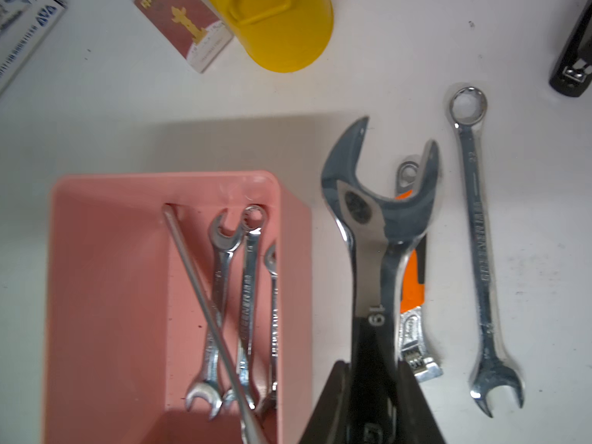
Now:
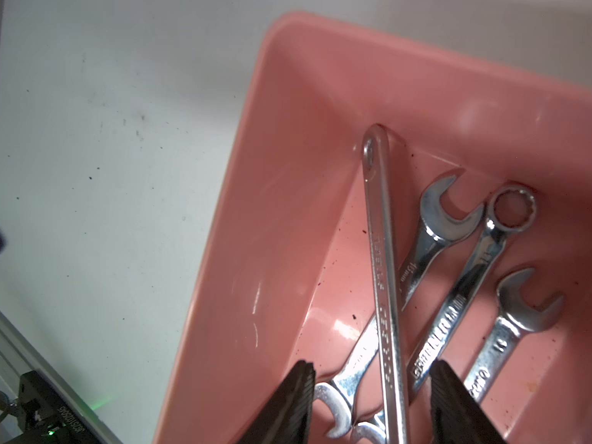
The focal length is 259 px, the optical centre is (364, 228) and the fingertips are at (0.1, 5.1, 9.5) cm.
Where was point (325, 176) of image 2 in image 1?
[139, 246]
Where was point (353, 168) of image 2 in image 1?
[163, 233]
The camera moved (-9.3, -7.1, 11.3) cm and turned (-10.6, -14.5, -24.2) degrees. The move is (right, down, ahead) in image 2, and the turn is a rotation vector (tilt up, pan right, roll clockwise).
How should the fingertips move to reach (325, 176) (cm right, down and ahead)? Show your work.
Same point in image 1: (139, 246)
Lens distortion: small
Without the rotation = (139, 246) rotated by (10.6, 14.5, 24.2) degrees = (248, 130)
Parallax in x = 248 − 325 = -77 px
Pixels from centre = 248 − 364 = -116 px
Depth = (focal length × move right − pixels from centre × move ahead) / parallax = (259 × (-9.3) − (-116) × 11.3) / (-77) = (-2408.7 − (-1310.8)) / (-77) = -1097.9 / (-77) = 14.3 cm
Right of the camera ≈ -2.1 cm
Down from the camera ≈ -2.7 cm
From the fingertips = (right, down, depth) − fingertips = (-2.1, -2.7, 14.3) − (0.1, 5.1, 9.5) = (-2.2, -7.8, 4.8) cm
Would closing now pinch that exact spot? no
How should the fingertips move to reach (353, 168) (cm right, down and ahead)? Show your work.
Same point in image 1: (163, 233)
Lens distortion: small
Without the rotation = (163, 233) rotated by (10.6, 14.5, 24.2) degrees = (268, 126)
Parallax in x = 268 − 353 = -85 px
Pixels from centre = 268 − 364 = -96 px
Depth = (focal length × move right − pixels from centre × move ahead) / parallax = (259 × (-9.3) − (-96) × 11.3) / (-85) = (-2408.7 − (-1084.8)) / (-85) = -1323.9 / (-85) = 15.6 cm
Right of the camera ≈ -0.7 cm
Down from the camera ≈ -3.4 cm
From the fingertips = (right, down, depth) − fingertips = (-0.7, -3.4, 15.6) − (0.1, 5.1, 9.5) = (-0.8, -8.5, 6.1) cm
Would closing now pinch that exact spot? no
